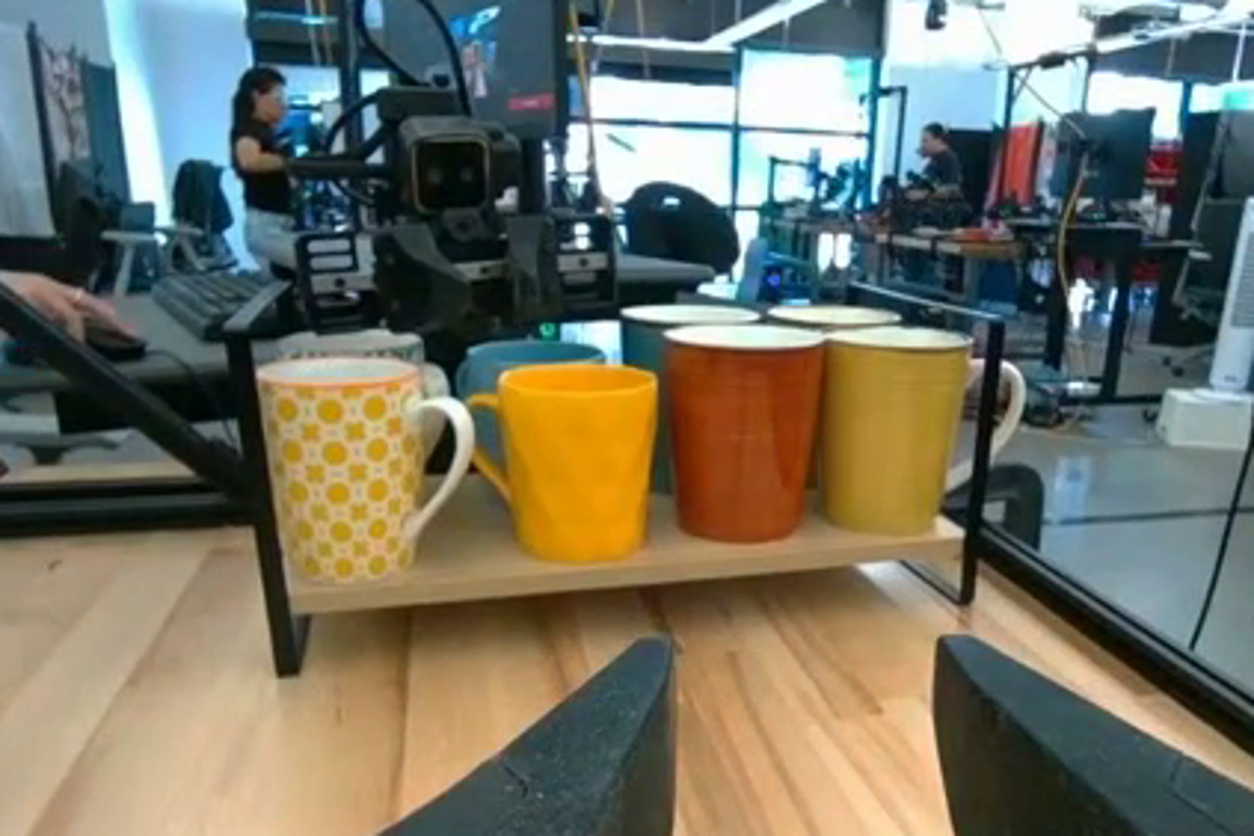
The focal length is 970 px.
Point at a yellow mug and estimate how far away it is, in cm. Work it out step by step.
Location: (576, 410)
Endpoints: (563, 366), (563, 561)
Apparent size = 561 - 366 = 195 px
Actual size ≈ 11.0 cm
Distance = focal length × actual size / apparent size = 970 × 11.0 / 195 = 54.7 cm
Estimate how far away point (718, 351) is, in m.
0.533
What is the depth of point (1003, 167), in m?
4.842
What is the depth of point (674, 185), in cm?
254.6
